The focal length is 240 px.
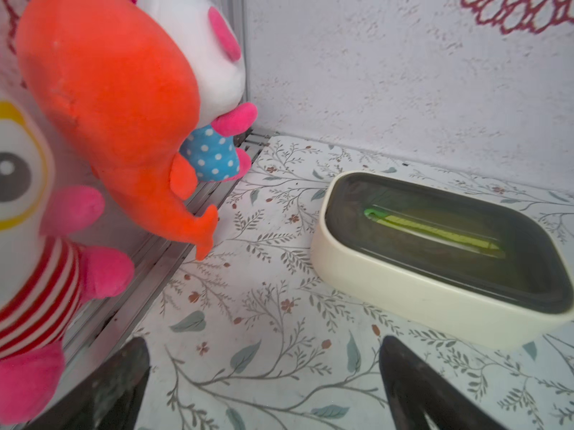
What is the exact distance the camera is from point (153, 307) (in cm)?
22.7

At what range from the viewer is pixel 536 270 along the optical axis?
0.18 meters

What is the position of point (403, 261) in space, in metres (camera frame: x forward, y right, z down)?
(0.185, 0.085, 0.032)

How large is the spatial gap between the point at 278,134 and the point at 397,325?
13.60 inches

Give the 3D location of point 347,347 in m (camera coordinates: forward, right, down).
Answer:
(0.212, 0.051, 0.106)

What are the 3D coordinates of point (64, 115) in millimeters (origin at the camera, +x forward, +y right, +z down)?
(143, -142, -60)

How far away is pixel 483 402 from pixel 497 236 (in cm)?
11.8

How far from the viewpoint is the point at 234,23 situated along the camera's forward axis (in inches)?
15.14

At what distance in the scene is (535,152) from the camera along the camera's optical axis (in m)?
0.39

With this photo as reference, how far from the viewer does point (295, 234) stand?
0.29 metres

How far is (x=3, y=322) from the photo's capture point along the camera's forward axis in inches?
4.82

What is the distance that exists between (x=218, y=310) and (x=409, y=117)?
15.78 inches

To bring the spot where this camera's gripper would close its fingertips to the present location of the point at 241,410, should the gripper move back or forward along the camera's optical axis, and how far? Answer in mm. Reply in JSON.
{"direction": "forward", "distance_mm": 84}

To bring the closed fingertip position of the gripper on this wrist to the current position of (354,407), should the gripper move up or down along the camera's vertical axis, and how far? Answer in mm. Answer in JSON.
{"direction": "down", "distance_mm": 86}

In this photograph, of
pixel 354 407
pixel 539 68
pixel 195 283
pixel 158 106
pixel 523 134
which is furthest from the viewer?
pixel 523 134

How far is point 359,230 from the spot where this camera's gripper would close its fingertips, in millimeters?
132

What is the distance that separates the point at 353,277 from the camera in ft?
0.69

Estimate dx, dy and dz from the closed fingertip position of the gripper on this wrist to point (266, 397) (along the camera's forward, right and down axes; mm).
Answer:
(90, -9, 82)

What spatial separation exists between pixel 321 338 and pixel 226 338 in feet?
0.28

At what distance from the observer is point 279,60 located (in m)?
0.42

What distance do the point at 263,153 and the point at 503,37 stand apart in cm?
34.3

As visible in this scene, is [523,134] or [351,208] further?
[523,134]

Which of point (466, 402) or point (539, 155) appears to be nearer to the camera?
point (466, 402)

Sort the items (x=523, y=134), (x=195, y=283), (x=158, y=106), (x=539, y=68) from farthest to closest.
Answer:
1. (x=523, y=134)
2. (x=539, y=68)
3. (x=195, y=283)
4. (x=158, y=106)

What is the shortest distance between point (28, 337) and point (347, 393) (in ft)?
0.72

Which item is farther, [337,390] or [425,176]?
[425,176]

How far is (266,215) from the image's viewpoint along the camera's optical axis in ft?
1.01
